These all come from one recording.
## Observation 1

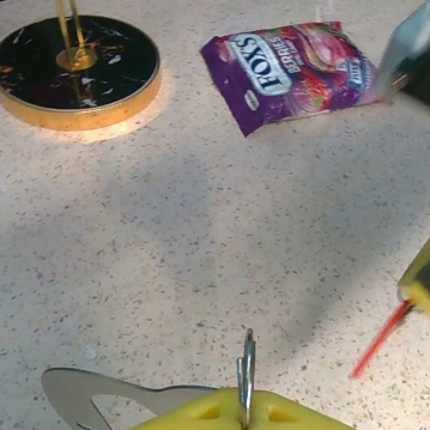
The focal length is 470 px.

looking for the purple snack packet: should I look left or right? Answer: right
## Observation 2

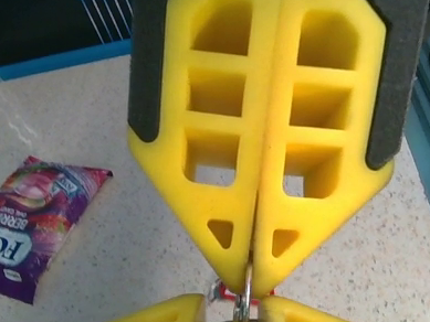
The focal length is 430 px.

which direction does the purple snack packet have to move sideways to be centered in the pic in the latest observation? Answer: right
